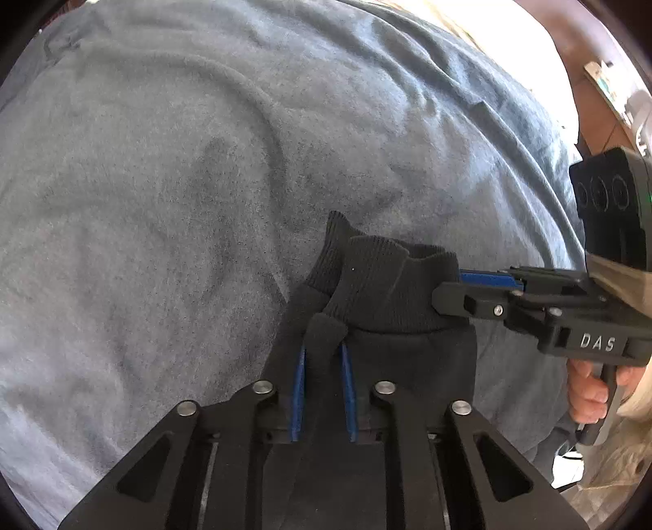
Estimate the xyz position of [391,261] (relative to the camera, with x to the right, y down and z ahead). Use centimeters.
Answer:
(3.6, -0.9, 13.0)

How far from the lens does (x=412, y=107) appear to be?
0.650ft

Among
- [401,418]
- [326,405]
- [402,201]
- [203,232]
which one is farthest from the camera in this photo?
[402,201]

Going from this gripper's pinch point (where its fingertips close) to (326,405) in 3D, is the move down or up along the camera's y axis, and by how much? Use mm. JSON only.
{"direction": "down", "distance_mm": 29}

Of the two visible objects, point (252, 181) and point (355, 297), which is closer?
point (355, 297)

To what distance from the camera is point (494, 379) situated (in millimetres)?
183

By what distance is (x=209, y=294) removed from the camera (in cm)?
13.7

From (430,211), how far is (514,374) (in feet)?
0.612

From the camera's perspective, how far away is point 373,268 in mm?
128

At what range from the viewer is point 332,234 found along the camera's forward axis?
14.1cm

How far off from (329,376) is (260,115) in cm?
18.0

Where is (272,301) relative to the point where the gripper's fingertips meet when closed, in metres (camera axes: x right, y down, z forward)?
(-0.029, -0.022, 0.012)

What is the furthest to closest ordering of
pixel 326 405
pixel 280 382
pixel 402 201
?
pixel 402 201 > pixel 326 405 > pixel 280 382

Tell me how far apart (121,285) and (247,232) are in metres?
0.092

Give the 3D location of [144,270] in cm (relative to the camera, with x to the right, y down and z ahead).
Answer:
(-11.1, -0.5, 12.7)

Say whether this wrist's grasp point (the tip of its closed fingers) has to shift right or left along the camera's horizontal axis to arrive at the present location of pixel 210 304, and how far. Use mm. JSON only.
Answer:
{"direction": "left", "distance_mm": 66}

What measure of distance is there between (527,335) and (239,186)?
299 millimetres

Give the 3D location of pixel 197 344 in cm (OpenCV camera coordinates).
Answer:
(-7.4, 3.9, 13.1)

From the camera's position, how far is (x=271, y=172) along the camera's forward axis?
0.501 ft

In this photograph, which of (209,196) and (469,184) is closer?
(209,196)

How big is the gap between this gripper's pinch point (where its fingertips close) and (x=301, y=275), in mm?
43

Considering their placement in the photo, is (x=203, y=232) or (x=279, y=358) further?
(x=203, y=232)

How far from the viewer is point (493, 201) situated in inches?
8.03

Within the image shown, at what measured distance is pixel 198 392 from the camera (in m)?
0.126

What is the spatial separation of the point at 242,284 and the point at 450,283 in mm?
118

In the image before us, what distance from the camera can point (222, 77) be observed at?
147mm

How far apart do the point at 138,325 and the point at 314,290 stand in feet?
0.367
